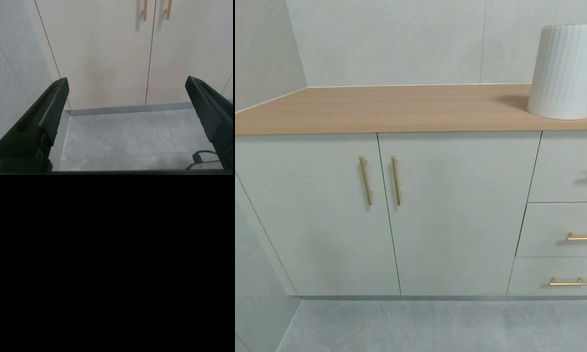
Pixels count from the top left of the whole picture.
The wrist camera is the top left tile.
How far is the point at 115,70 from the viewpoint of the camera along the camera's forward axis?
2.381ft

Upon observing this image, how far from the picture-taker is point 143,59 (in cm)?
70.1

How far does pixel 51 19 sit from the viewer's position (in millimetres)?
571

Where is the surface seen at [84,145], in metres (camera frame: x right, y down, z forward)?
(-0.168, 0.304, 0.815)

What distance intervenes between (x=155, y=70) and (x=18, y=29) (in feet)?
1.826

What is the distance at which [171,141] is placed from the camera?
82.1cm

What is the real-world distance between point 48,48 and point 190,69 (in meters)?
0.637

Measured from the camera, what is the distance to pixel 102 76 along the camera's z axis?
0.738m

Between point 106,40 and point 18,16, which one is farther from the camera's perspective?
point 106,40

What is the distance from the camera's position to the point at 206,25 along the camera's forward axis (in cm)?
62.6

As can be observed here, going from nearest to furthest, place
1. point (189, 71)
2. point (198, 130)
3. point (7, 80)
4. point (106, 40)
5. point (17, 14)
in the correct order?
point (7, 80), point (17, 14), point (106, 40), point (189, 71), point (198, 130)

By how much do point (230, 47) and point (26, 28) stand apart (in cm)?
82.0

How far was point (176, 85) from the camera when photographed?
0.810 meters

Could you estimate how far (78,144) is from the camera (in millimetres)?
823

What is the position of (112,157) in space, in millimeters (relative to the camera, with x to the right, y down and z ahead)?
(-21, 340, 766)

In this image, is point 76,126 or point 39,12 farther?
point 76,126

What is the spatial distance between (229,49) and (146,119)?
538 millimetres
